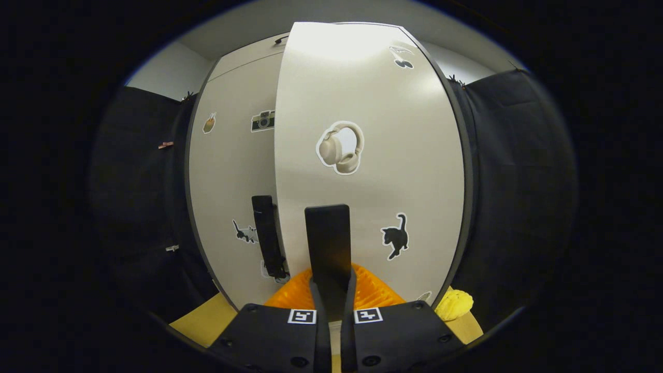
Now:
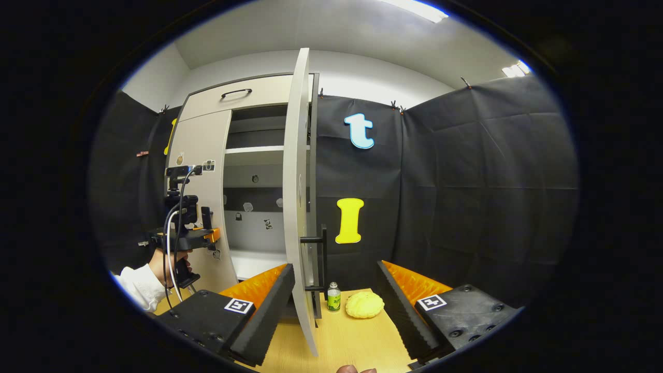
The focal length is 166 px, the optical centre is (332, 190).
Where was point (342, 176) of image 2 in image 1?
hidden
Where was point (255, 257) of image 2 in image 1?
hidden
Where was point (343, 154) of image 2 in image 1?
hidden
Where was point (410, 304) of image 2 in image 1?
on the gripper
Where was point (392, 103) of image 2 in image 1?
[452, 78]
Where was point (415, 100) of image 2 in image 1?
[469, 75]
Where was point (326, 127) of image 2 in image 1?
hidden
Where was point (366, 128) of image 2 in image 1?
hidden
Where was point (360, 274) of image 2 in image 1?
hidden
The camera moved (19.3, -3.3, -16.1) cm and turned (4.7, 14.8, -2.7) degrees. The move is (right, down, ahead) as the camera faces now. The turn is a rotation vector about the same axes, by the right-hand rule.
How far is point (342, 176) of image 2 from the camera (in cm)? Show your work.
Match in image 1: hidden, so can't triangulate
Estimated depth ≈ 92.9 cm
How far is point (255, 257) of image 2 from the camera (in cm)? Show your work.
Match in image 1: hidden, so can't triangulate
Estimated depth ≈ 59.0 cm
